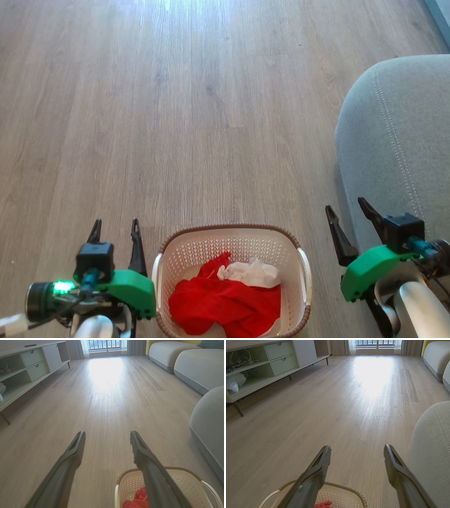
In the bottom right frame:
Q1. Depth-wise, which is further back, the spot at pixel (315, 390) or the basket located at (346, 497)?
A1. the spot at pixel (315, 390)

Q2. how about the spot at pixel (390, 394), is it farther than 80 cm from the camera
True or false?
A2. true

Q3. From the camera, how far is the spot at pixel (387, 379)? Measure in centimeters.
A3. 163.2 cm

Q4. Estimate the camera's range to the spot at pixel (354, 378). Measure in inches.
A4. 70.5 in

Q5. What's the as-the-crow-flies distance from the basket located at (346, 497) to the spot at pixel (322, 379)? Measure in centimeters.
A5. 170.7 cm

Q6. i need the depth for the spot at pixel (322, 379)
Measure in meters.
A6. 1.875 m

